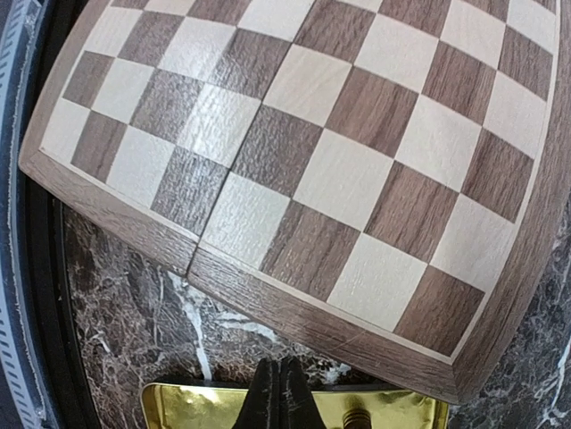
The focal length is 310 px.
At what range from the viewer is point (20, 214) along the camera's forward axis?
0.570ft

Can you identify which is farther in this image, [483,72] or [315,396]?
[315,396]

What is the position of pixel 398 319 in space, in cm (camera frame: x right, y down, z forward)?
(4.9, 4.2, 11.2)

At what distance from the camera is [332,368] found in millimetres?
145

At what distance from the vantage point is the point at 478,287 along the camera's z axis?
105 millimetres

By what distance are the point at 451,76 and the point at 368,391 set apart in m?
0.153

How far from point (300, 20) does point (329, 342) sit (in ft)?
0.454

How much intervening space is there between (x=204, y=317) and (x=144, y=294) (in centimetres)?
3.8

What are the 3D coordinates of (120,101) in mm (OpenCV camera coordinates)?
(-78, -56, 131)

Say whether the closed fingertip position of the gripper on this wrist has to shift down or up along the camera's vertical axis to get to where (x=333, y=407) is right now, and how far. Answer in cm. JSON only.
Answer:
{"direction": "down", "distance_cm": 5.3}

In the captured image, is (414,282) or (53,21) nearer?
(414,282)

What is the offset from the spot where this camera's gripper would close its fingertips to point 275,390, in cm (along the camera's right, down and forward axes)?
(-0.1, -0.3, -1.8)

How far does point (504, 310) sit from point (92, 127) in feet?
0.706

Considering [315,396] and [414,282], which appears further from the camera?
[315,396]

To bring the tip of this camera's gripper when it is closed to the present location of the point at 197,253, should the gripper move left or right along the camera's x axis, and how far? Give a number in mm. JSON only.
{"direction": "left", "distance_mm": 34}

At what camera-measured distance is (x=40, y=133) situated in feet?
0.463

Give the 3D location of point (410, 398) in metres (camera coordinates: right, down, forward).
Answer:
(0.073, 0.100, 0.136)

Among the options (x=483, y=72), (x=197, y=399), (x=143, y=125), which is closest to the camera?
(x=483, y=72)

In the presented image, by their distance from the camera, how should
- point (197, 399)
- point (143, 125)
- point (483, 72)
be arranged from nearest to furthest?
1. point (483, 72)
2. point (143, 125)
3. point (197, 399)

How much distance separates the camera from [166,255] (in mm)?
129

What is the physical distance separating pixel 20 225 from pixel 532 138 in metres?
0.317

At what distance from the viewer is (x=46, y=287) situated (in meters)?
0.172

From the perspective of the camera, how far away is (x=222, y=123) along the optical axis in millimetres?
123

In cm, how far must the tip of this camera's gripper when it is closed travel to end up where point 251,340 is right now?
6.0

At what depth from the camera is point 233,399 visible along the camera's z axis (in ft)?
0.490

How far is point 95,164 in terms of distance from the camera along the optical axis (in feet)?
0.442

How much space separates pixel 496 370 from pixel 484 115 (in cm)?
14.1
